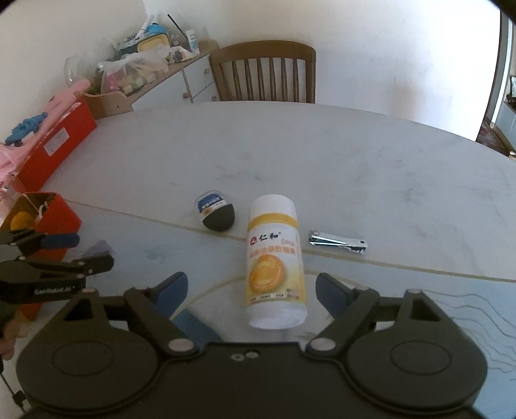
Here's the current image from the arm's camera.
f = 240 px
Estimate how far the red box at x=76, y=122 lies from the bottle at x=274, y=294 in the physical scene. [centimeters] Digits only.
66.2
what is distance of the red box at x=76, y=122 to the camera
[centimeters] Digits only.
47.0
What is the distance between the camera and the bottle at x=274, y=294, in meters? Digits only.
0.152
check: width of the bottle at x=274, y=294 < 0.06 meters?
yep
